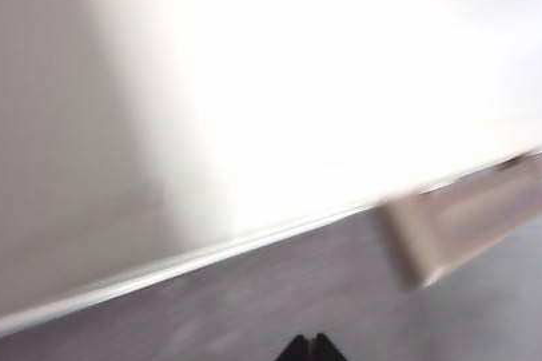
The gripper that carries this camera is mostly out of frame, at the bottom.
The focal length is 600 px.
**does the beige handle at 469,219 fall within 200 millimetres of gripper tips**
yes

